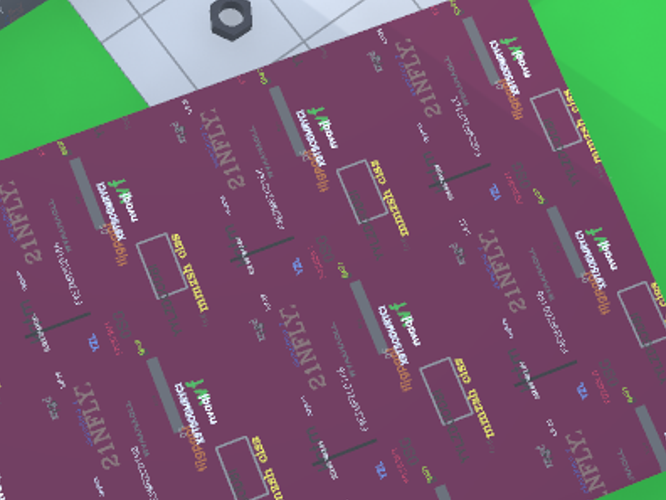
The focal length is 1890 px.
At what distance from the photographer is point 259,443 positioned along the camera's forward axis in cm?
55.2

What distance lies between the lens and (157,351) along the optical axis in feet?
1.820

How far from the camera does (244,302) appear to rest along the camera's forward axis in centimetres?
56.1

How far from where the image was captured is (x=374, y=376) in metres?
0.561

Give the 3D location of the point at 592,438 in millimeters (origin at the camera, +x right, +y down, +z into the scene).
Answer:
(76, 55, 564)

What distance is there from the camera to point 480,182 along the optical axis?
1.896 ft

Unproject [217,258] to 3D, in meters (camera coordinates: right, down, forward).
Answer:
(-0.034, 0.003, 0.563)

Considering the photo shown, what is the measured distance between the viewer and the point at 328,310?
563 millimetres

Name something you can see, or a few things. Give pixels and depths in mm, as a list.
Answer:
- nut (237, 5): 607 mm

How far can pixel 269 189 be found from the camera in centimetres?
57.0

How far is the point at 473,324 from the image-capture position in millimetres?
568

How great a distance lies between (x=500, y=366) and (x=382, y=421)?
0.039 m

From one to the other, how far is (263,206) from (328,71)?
4.8 cm
